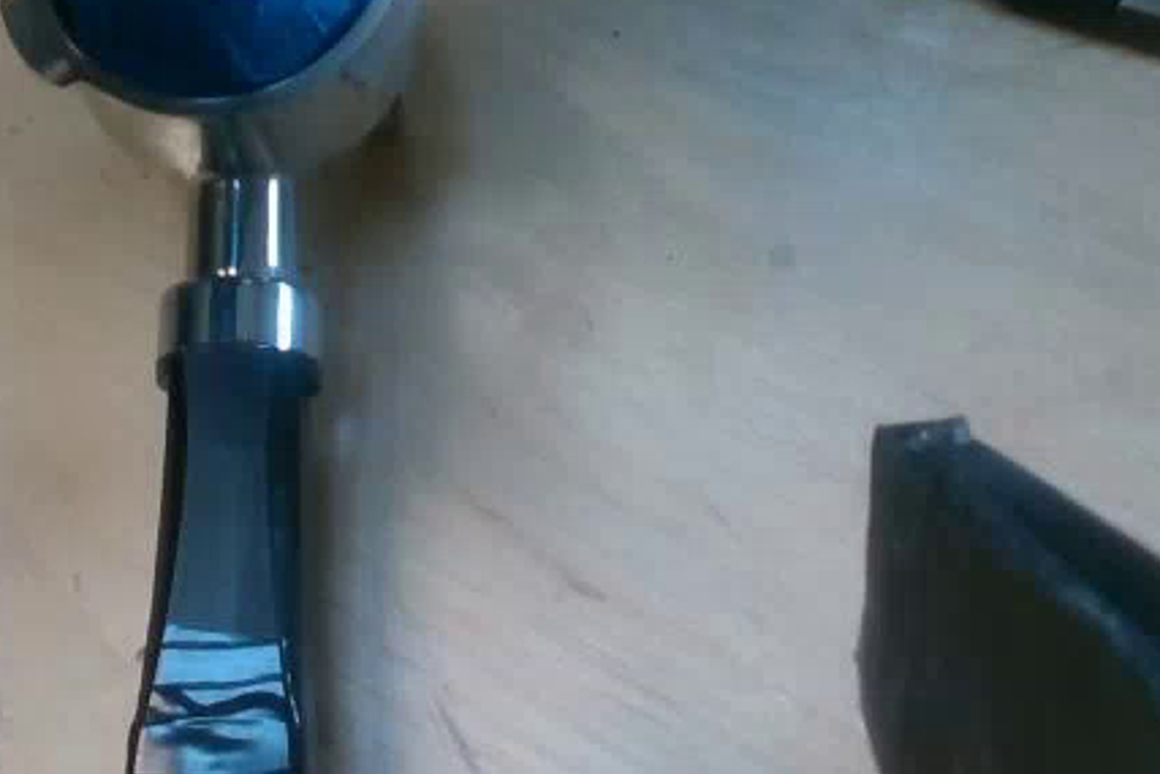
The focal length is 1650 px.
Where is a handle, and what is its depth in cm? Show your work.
Location: (213, 756)
Edge pixels: (155, 585), (296, 590)
Span in pixels = √((296 − 155)² + (590 − 585)²) = 141 px
Physical span ≈ 2.1 cm
Distance from the camera = focal length × physical span ÷ span in pixels = 1650 × 2.1 ÷ 141 = 24.6 cm
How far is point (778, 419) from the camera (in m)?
0.277
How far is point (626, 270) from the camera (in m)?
0.293
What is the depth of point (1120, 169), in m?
0.293
